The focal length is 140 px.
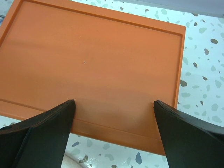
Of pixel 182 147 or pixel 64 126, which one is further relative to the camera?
pixel 64 126

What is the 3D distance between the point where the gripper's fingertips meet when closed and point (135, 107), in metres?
0.03

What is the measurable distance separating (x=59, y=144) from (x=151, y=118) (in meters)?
0.10

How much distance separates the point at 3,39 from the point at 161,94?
203 millimetres

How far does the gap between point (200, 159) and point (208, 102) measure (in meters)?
0.29

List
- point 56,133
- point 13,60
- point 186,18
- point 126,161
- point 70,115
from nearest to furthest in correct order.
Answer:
1. point 56,133
2. point 70,115
3. point 13,60
4. point 126,161
5. point 186,18

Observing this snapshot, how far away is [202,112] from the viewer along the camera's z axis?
0.989 ft

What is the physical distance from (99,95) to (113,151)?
169mm

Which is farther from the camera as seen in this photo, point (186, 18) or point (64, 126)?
point (186, 18)

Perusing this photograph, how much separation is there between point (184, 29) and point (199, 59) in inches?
7.62

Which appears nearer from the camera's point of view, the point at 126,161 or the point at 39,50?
the point at 39,50

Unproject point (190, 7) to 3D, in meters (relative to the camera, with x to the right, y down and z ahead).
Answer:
(0.209, -0.216, 0.375)

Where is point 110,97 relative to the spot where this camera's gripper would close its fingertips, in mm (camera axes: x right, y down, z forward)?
(-3, -5, 7)

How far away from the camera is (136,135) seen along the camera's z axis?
146 millimetres

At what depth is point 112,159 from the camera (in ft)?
0.89

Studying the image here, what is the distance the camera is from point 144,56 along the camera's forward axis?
0.559 ft

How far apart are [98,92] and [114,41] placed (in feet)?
0.22

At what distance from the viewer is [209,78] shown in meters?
0.32

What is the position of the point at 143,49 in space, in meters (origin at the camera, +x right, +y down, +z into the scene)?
(0.036, -0.047, 0.173)

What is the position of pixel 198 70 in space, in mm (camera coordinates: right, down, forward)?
(201, -38, 326)

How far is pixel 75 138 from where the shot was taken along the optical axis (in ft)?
0.91

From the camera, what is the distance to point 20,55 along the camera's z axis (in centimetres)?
16.5

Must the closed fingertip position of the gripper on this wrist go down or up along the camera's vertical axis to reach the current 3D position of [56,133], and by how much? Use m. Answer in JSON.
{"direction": "down", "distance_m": 0.020}

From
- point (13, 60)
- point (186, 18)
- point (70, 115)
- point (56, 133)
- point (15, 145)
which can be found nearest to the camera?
point (15, 145)

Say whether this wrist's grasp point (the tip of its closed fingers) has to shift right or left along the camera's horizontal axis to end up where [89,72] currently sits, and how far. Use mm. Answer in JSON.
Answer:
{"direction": "left", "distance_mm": 29}

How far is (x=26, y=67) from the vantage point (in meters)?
0.16

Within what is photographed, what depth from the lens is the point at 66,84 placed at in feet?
0.52
